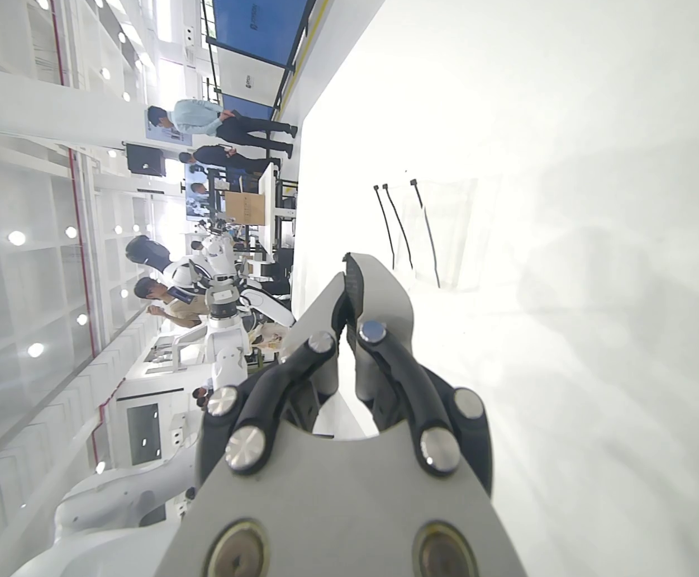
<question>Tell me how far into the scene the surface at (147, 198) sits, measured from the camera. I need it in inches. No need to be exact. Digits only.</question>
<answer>169</answer>
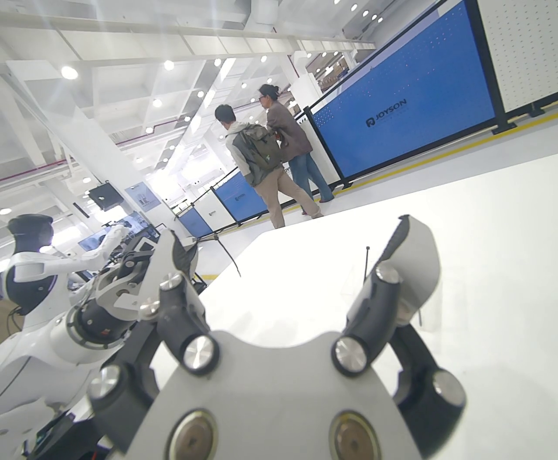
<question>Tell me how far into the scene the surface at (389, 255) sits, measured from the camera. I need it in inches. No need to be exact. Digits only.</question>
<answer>3</answer>
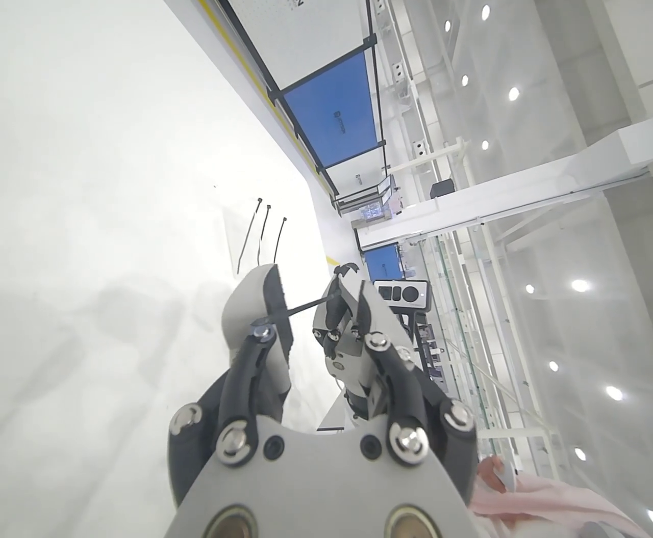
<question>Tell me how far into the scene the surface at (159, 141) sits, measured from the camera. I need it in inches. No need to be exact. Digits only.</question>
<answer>8</answer>
